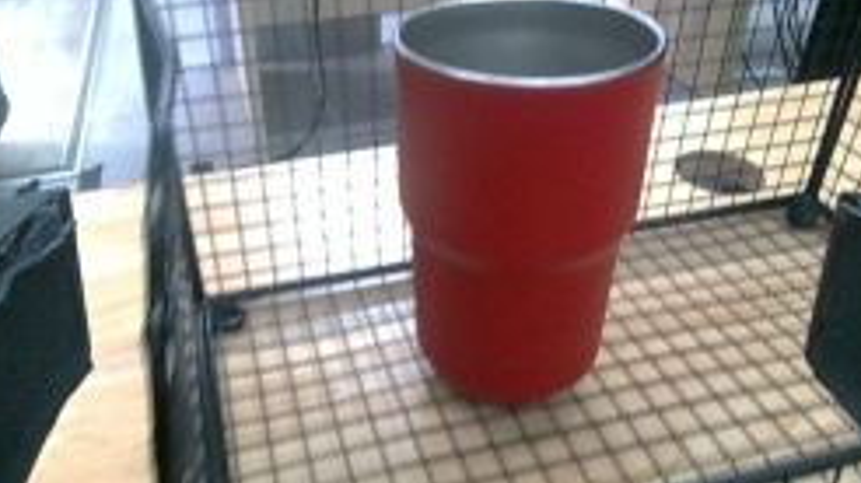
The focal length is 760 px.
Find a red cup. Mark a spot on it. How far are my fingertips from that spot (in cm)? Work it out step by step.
Where the fingertips would meet: at (432, 257), depth ≈ 11.4 cm
Red cup: at (526, 208), depth ≈ 22.7 cm
Forward = object depth - fingertip depth = 22.7 - 11.4 = 11.3 cm
Right of the fingertips ≈ 3.8 cm
Down from the fingertips ≈ -0.7 cm
Straight-line distance = √(forward² + right² + down²) = √(11.3² + 3.8² + (-0.7)²) = 11.9 cm
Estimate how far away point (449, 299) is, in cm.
26.3
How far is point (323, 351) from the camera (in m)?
0.324
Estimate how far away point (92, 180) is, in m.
1.739
